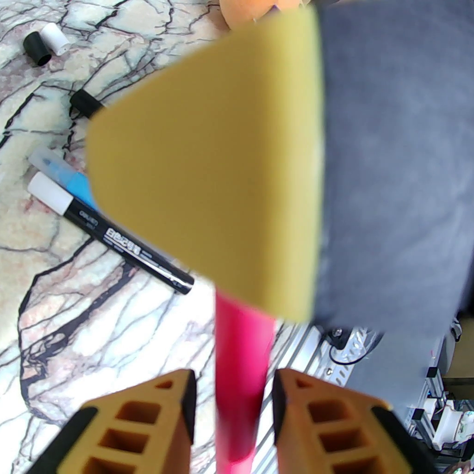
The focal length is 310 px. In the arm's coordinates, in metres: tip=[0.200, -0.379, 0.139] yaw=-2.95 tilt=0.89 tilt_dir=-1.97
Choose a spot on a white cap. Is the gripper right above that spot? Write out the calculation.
White cap: at (43, 188)
Going straight down, the gripper lands at: (219, 369)
Gap right in the image ≈ -0.058 m
Gap up in the image ≈ 0.088 m
Image right, in the arm's axes = (cos(yaw), sin(yaw)) = (cos(-2.95), sin(-2.95)) = (-0.982, -0.190)
Image up, in the arm's axes = (-sin(yaw), cos(yaw)) = (0.190, -0.982)
Move = gap right × image right + gap up × image up = -0.058 × (-0.982, -0.190) + 0.088 × (0.190, -0.982) = (0.074, -0.075) m
New position = tip + move = (0.200, -0.379) + (0.074, -0.075) = (0.274, -0.454) m
Length of the move = √(0.074² + (-0.075)²) = 0.105 m
Lined up (within 0.02 m)? 0.105 ≥ 0.02, so no
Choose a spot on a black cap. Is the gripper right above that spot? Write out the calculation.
Black cap: at (34, 48)
Going straight down, the gripper lands at: (219, 369)
Gap right in the image ≈ -0.101 m
Gap up in the image ≈ 0.198 m
Image right, in the arm's axes = (cos(yaw), sin(yaw)) = (cos(-2.95), sin(-2.95)) = (-0.982, -0.190)
Image up, in the arm's axes = (-sin(yaw), cos(yaw)) = (0.190, -0.982)
Move = gap right × image right + gap up × image up = -0.101 × (-0.982, -0.190) + 0.198 × (0.190, -0.982) = (0.137, -0.175) m
New position = tip + move = (0.200, -0.379) + (0.137, -0.175) = (0.337, -0.554) m
Length of the move = √(0.137² + (-0.175)²) = 0.222 m
Lined up (within 0.02 m)? 0.222 ≥ 0.02, so no
